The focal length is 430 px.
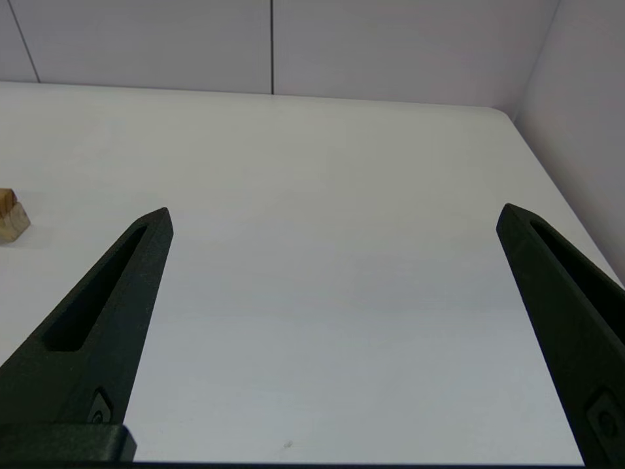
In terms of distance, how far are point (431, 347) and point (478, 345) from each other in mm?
41

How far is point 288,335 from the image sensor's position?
343 mm

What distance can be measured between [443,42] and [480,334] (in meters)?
0.45

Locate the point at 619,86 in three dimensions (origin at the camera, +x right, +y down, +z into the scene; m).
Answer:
(0.335, -0.162, 0.493)

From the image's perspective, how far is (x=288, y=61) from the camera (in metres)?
0.64

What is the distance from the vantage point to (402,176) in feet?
1.80

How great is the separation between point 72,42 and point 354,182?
478mm

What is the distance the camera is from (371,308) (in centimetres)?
37.6

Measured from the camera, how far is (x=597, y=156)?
522 millimetres

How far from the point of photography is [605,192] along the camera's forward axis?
0.51 metres

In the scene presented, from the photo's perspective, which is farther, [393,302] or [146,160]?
[146,160]

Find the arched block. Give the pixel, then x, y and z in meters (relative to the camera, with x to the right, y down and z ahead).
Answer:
(7,227), at (-0.299, -0.008, 0.372)

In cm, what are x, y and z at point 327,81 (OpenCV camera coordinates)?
(2.2, -23.5, 66.0)

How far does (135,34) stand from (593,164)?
2.085 feet

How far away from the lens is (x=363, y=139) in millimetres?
608

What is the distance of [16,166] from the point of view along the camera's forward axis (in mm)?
471

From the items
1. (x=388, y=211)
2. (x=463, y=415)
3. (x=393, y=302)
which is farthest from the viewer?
(x=388, y=211)

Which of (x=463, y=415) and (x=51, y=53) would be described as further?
(x=51, y=53)
